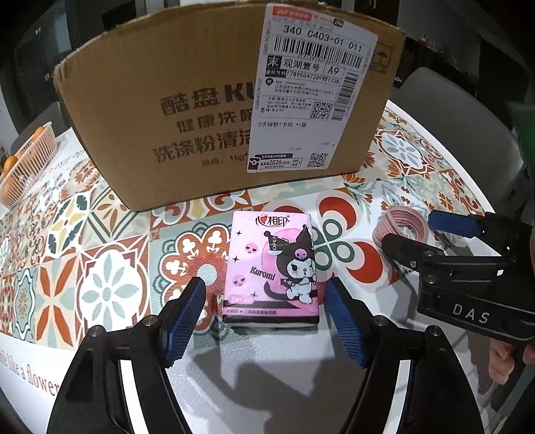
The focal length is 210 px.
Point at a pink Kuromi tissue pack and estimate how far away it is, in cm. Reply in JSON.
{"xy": [273, 265], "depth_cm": 10.9}
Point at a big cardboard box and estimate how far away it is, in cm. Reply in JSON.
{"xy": [207, 99], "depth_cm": 9.8}
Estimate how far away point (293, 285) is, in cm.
10.3
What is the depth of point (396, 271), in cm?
13.4
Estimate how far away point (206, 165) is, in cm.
14.0
